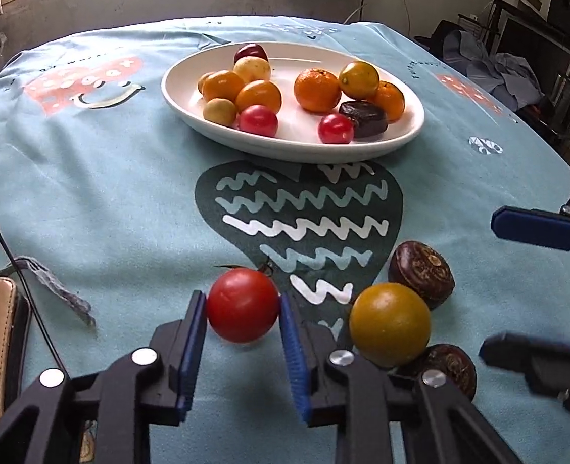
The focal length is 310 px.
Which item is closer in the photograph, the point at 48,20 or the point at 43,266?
the point at 43,266

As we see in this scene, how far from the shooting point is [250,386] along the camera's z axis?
0.125m

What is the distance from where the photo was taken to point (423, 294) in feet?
0.493

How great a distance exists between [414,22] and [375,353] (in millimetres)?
1537

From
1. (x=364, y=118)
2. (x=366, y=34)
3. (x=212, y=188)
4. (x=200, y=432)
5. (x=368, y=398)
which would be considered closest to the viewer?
(x=368, y=398)

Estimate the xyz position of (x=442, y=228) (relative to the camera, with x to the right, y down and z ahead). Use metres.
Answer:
(0.116, -0.001, 0.207)

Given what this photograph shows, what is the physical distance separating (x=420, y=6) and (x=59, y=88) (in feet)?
4.953

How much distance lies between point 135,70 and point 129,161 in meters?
0.175

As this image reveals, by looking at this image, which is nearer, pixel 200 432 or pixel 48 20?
pixel 200 432

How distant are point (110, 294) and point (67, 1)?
3.683 ft

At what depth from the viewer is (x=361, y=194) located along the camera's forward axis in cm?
22.0

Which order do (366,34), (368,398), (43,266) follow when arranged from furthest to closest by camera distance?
(366,34) > (43,266) > (368,398)

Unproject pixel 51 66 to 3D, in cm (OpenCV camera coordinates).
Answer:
(-34.5, -25.2, 32.0)

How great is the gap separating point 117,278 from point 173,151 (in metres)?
0.115

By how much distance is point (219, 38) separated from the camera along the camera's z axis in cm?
38.5

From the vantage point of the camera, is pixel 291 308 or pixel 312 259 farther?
pixel 312 259

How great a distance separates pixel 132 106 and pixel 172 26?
14.84 inches

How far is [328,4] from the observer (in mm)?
978

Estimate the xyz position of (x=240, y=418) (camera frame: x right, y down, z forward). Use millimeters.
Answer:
(-16, 79, 115)

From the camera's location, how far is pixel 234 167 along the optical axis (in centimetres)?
21.8

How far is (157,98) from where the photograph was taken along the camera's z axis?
26.5 centimetres

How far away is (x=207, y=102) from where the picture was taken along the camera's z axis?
23.1 cm

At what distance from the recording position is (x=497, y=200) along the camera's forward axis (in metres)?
0.240
